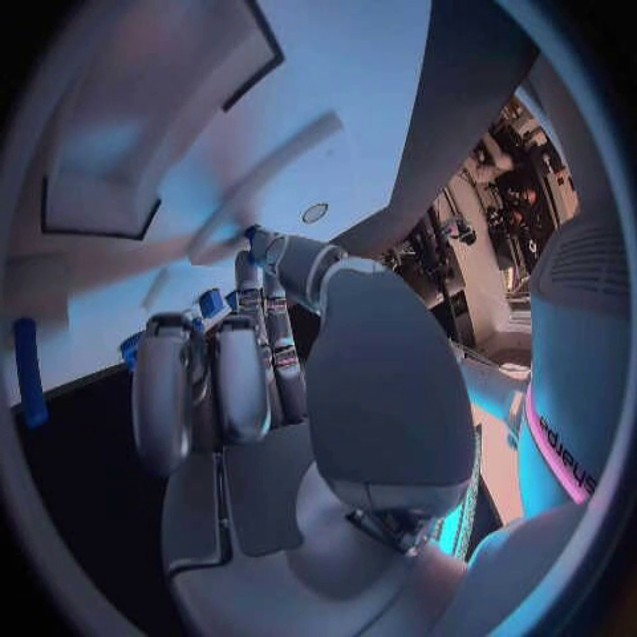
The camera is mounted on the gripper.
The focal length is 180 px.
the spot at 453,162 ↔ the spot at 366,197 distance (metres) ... 0.141
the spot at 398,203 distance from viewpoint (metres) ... 0.222
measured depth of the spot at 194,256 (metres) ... 0.100
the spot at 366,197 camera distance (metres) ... 0.161
